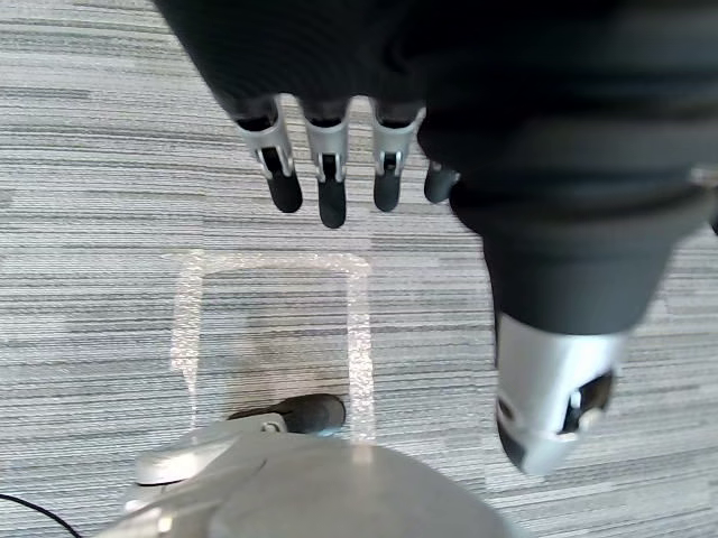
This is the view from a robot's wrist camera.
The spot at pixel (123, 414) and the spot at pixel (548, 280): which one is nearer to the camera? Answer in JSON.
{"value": "spot at pixel (548, 280)"}
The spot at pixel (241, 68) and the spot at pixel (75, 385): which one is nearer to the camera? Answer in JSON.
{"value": "spot at pixel (241, 68)"}
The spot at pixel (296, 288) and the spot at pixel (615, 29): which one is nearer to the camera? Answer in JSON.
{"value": "spot at pixel (615, 29)"}
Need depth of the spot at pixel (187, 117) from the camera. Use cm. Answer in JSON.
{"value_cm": 59.3}
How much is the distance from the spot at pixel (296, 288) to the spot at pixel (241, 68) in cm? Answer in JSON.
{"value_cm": 51.4}
